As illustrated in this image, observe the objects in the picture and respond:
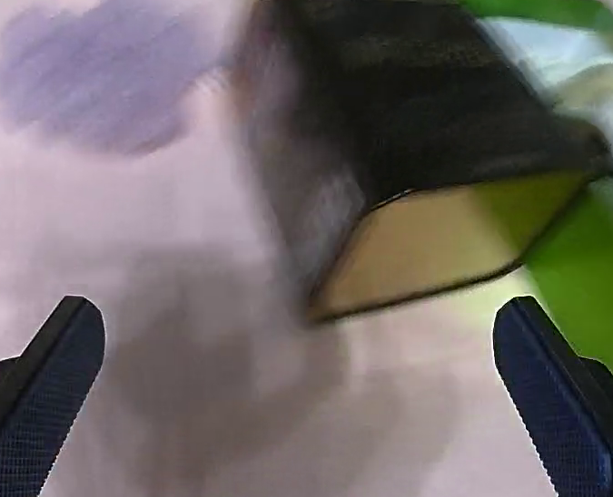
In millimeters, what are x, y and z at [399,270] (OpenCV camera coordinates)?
(37, 10, 226)

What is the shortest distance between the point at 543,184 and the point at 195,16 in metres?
0.25

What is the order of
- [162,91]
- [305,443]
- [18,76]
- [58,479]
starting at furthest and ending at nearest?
[162,91], [18,76], [305,443], [58,479]

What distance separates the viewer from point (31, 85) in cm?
24.0

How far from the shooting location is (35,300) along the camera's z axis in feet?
0.71

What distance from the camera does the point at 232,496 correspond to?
0.644 ft

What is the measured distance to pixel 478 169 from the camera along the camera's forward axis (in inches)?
7.68

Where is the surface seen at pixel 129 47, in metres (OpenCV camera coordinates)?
(-0.091, -0.100, 0.263)

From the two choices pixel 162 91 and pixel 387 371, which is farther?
pixel 162 91

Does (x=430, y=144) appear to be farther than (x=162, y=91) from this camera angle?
No

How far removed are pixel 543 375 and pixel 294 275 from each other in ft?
0.54

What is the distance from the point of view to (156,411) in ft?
0.68

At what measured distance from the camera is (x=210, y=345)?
229mm

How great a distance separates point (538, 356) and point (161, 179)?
215mm

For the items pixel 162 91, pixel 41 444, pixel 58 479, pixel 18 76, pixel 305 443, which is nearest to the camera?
pixel 41 444

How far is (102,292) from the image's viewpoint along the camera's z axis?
0.23 meters

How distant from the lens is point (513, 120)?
218mm

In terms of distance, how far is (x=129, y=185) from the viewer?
0.26 m

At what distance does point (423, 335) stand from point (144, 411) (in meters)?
0.13

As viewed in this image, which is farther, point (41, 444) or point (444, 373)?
point (444, 373)

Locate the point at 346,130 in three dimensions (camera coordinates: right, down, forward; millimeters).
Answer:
(14, -41, 192)

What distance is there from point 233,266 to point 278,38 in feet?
0.34

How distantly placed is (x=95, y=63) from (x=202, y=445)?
0.18 meters
